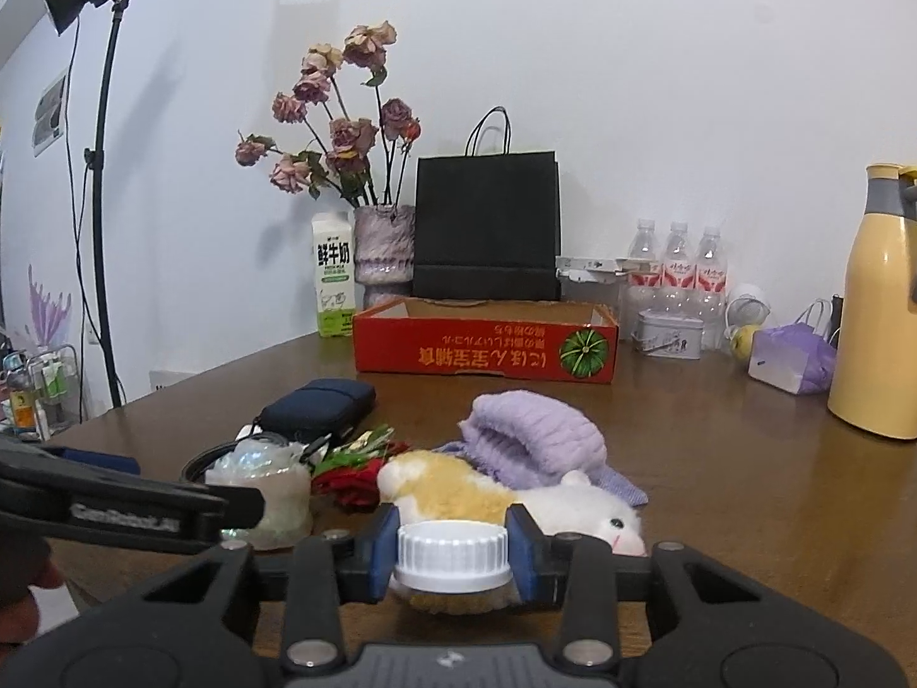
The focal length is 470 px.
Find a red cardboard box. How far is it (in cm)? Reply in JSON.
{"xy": [515, 340], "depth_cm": 54.4}
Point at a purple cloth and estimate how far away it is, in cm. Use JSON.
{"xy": [519, 437], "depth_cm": 28.3}
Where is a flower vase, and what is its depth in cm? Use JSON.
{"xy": [382, 229], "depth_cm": 79.3}
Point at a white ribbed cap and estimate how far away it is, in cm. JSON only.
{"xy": [442, 557], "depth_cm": 12.4}
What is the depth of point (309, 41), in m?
0.826
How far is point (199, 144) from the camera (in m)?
1.002
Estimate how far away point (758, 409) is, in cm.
45.4
